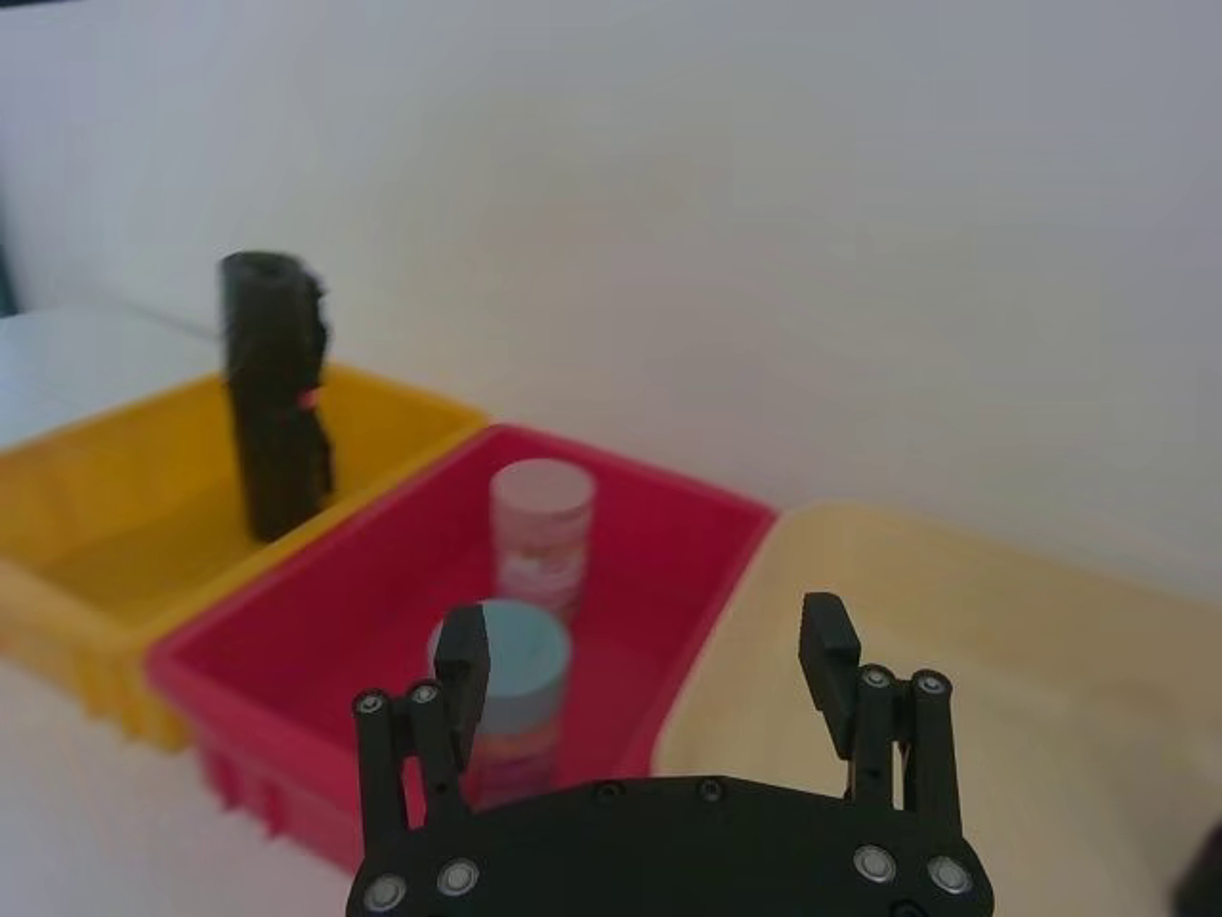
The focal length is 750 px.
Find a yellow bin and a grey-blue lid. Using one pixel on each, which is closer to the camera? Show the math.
Yellow bin: at (125, 539), depth ≈ 41.7 cm
Grey-blue lid: at (527, 640), depth ≈ 27.1 cm
Compare the depths: 27.1 < 41.7
Answer: grey-blue lid
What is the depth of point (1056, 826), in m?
0.330
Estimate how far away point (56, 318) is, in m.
0.666
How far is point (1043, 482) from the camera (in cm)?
42.6
